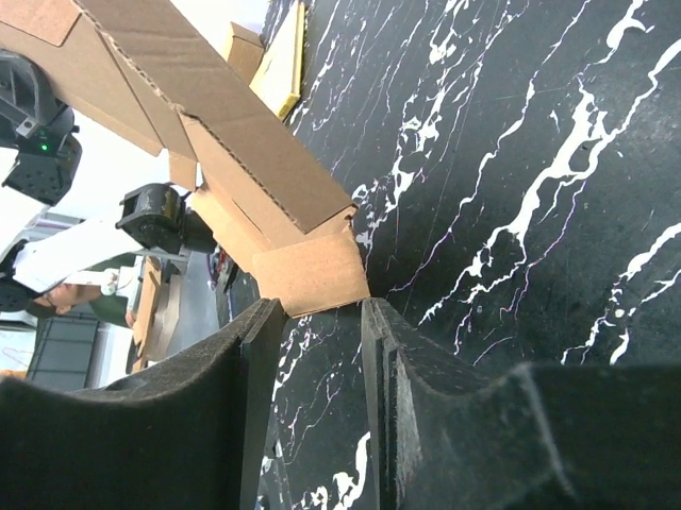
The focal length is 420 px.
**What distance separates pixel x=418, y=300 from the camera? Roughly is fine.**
It's about 0.23 metres away.

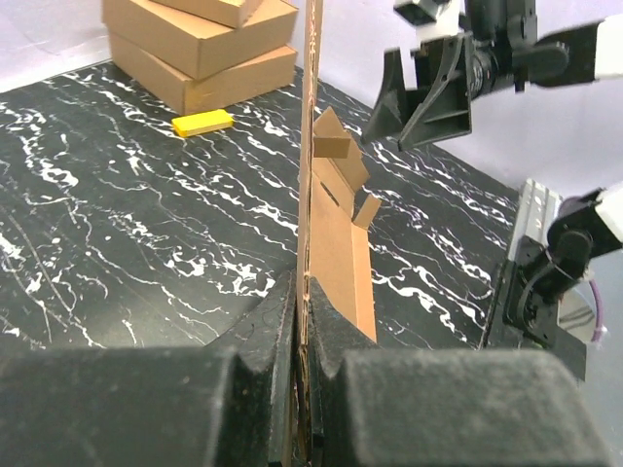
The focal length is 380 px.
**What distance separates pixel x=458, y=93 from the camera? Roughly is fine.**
It's about 0.40 metres away.

